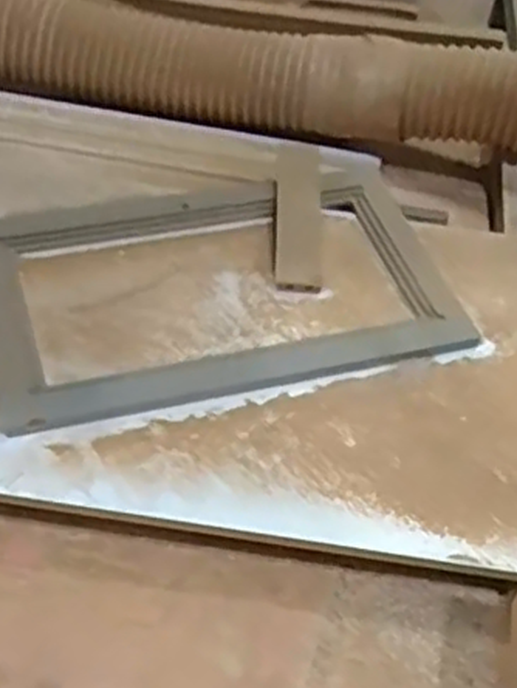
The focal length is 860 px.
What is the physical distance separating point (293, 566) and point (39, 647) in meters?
0.211

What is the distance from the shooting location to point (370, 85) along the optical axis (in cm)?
102.0

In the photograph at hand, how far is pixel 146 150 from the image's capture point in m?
0.989

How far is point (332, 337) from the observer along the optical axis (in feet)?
2.606

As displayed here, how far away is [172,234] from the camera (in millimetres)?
876

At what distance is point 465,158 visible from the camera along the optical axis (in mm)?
1107

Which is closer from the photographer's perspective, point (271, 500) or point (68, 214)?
point (271, 500)

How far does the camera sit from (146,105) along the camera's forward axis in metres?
1.106

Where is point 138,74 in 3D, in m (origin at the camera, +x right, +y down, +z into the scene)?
(-0.148, -0.328, 1.093)

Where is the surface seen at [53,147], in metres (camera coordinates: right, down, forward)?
(-0.230, -0.218, 0.983)

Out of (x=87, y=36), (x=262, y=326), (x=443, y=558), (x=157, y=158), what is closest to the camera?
(x=443, y=558)

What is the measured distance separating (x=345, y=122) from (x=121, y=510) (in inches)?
22.98

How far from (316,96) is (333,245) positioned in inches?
9.76

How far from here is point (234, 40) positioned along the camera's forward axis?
1056mm

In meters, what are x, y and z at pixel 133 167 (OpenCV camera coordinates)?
(-0.135, -0.190, 0.954)

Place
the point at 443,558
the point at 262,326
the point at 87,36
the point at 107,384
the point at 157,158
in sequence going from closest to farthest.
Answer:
1. the point at 443,558
2. the point at 107,384
3. the point at 262,326
4. the point at 157,158
5. the point at 87,36

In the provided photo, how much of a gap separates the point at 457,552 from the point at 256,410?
200 mm

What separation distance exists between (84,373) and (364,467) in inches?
9.87

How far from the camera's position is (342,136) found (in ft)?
3.436

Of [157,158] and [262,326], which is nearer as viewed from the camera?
[262,326]

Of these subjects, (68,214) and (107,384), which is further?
(68,214)

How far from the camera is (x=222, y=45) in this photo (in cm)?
106.0
